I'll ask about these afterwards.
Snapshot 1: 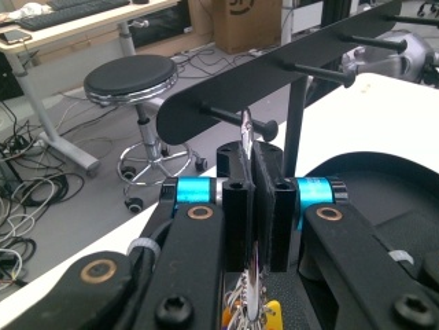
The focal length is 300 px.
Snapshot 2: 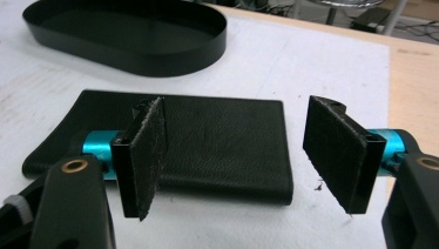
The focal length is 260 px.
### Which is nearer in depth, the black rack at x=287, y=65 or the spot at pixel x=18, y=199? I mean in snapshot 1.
The black rack at x=287, y=65.

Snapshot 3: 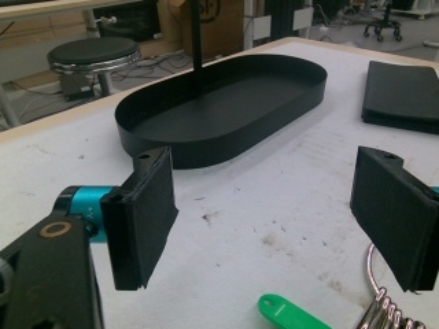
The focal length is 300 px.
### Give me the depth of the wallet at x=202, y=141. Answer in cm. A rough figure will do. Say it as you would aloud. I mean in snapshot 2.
Twenty centimetres.

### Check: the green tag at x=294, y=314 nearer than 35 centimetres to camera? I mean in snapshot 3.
Yes.

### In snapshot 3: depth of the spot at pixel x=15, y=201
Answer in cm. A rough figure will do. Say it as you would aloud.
Twenty-six centimetres.

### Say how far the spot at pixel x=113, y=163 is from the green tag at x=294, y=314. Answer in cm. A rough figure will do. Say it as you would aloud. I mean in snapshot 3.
Twenty-one centimetres.

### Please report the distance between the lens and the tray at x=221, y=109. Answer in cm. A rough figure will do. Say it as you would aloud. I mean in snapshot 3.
Thirty-eight centimetres.

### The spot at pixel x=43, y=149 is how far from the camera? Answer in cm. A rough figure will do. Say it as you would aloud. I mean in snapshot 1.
One hundred sixty-three centimetres.

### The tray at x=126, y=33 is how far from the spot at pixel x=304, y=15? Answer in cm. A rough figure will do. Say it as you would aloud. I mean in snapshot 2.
Two hundred centimetres.

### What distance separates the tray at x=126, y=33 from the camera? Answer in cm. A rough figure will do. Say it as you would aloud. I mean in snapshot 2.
Thirty-seven centimetres.

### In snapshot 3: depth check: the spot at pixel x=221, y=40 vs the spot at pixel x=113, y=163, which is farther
The spot at pixel x=221, y=40.

